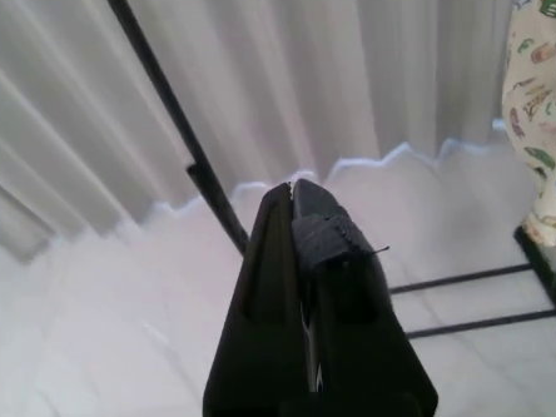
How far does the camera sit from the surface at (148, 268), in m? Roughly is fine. 1.52
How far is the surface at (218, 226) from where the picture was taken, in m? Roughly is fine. 1.56
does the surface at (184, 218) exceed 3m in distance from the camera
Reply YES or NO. NO
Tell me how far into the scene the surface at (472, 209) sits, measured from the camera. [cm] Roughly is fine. 134
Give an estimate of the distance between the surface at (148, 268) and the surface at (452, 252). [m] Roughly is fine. 1.06
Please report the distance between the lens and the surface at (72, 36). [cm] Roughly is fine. 110
